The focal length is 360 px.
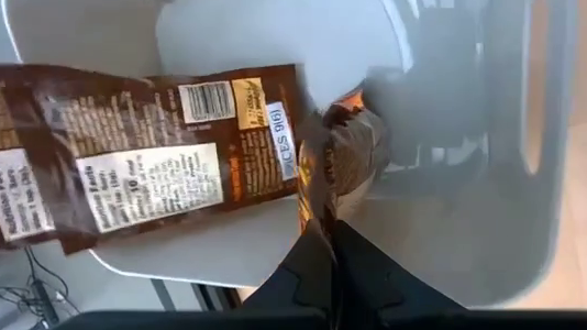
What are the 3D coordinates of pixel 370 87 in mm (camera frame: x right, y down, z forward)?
(39, -39, 178)

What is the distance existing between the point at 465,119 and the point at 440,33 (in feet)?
0.14

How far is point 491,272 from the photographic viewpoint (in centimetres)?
11.8

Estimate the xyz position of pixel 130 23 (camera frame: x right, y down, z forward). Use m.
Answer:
(-0.088, -0.077, 0.195)

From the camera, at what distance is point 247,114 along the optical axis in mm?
174

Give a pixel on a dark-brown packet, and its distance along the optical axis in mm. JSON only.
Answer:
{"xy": [131, 161], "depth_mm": 163}

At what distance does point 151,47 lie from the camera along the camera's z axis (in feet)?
0.69

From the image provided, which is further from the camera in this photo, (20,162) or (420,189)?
(420,189)

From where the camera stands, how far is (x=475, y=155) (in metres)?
0.17

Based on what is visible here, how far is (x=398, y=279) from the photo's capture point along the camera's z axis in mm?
65

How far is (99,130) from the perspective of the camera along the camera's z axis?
15.5 cm

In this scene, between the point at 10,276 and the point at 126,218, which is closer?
the point at 126,218

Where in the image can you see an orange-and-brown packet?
[358,138]

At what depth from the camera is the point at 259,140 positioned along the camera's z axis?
0.586 feet

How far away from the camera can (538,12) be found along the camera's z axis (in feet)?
0.48

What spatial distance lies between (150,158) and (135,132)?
0.53 inches

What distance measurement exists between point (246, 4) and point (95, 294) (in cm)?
197.4

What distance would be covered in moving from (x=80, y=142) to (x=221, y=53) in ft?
0.29

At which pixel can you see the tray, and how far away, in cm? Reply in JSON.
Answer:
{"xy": [472, 237], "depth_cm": 13.9}

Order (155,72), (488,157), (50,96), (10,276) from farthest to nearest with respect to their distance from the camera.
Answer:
(10,276), (155,72), (488,157), (50,96)
